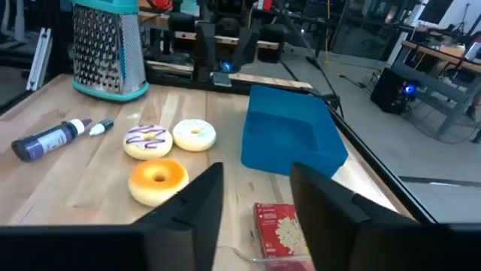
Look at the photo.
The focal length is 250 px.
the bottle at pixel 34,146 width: 3.1 centimeters.
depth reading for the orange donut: 35.8 centimeters.
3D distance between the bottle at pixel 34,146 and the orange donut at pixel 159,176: 18.7 centimeters.
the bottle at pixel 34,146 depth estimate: 35.1 centimeters.
